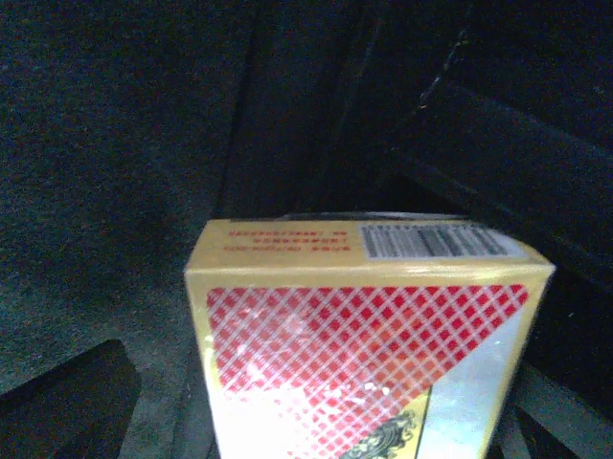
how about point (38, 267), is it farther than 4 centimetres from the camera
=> yes
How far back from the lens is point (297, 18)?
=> ~7.4 centimetres
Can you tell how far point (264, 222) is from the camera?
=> ~7.5 centimetres
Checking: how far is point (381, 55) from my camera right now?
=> ~7.8 centimetres
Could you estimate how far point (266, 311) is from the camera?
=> ~6.5 centimetres
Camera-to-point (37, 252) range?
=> ~8.3 centimetres
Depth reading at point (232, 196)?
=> ~9.3 centimetres
